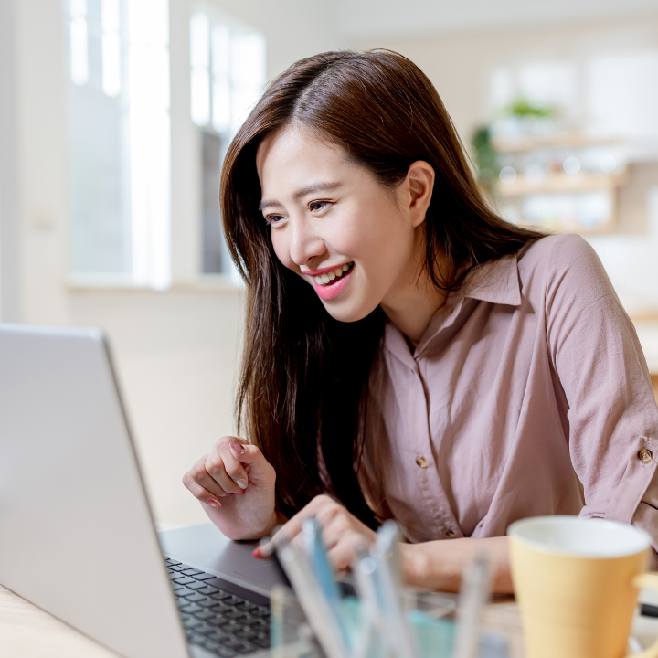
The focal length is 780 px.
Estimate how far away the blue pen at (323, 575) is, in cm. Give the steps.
Edge pixels: (306, 519), (346, 648)
Real span across the view: about 6.9 cm
Span in the image = sqrt((346 - 306)^2 + (648 - 519)^2) = 135 px
Distance = focal length * real span / span in the image = 780 * 6.9 / 135 = 39.9 cm
